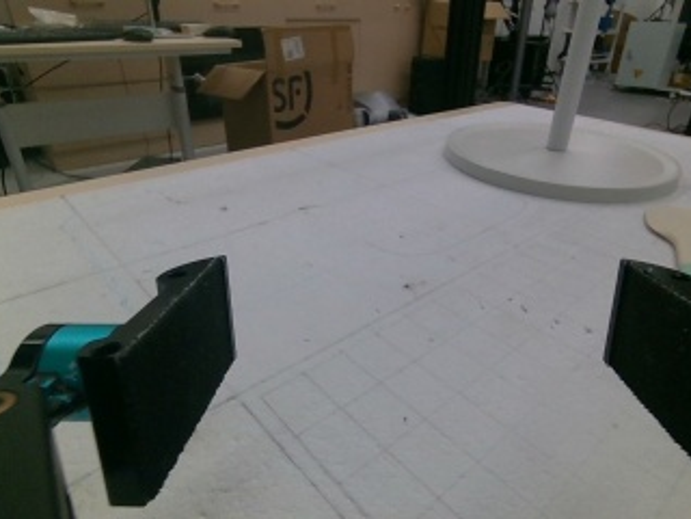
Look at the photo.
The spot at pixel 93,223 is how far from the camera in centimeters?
~31.9 cm.
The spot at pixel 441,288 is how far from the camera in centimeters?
~25.0 cm.
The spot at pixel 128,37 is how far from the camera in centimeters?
~145.1 cm.
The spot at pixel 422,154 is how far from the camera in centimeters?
~46.5 cm.
